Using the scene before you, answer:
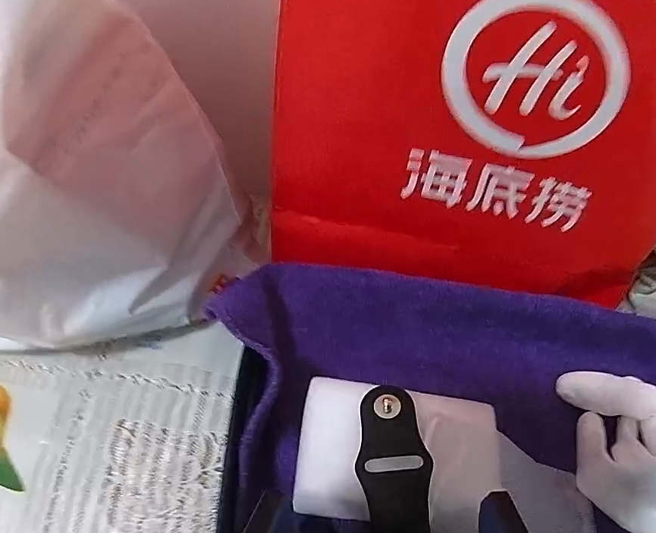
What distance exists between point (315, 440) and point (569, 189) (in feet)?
0.571

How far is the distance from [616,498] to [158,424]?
226 millimetres

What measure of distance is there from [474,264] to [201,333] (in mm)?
156

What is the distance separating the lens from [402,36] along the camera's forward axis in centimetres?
18.1

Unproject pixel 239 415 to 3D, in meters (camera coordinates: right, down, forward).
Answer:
(-0.037, 0.058, 0.179)

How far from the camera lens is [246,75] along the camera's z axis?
0.255 meters

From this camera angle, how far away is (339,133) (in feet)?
0.712

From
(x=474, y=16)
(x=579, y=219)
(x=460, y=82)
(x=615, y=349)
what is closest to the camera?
(x=474, y=16)

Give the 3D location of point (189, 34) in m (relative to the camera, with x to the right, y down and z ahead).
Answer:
(-0.090, -0.153, 0.264)

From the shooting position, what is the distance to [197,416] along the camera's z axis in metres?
0.212

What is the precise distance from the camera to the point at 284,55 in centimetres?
19.5

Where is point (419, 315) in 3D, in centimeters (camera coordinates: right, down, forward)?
(4.8, 2.6, 24.4)

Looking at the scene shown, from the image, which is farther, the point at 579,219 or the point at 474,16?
the point at 579,219

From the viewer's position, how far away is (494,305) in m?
0.244

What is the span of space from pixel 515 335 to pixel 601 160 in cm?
11.2

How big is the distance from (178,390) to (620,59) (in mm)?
265

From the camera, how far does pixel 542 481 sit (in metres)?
0.177

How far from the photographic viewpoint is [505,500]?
0.094m

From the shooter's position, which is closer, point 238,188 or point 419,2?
point 419,2

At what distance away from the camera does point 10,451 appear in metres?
0.184

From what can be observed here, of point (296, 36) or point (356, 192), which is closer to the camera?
point (296, 36)

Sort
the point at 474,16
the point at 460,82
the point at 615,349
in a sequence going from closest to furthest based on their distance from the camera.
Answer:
1. the point at 474,16
2. the point at 460,82
3. the point at 615,349

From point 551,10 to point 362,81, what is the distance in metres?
0.089
